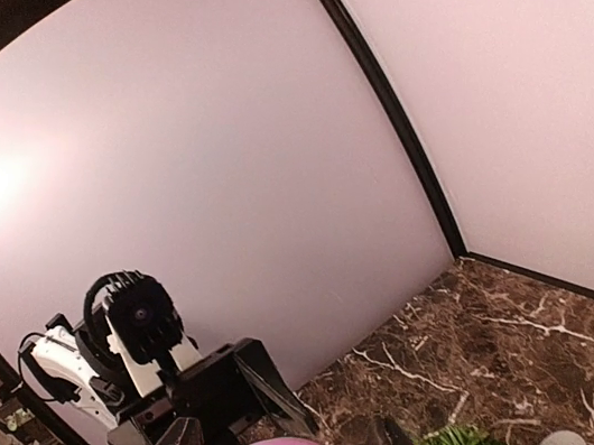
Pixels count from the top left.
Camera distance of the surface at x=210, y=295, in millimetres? 733 millimetres.
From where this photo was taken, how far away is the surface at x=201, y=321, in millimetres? 732 millimetres.
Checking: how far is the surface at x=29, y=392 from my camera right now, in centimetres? 61.5 centimetres.
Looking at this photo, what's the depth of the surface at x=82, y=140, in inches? 24.5 inches.
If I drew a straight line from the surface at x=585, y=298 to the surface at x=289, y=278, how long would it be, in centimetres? 58.2 centimetres.
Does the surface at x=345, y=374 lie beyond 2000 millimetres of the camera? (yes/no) No.
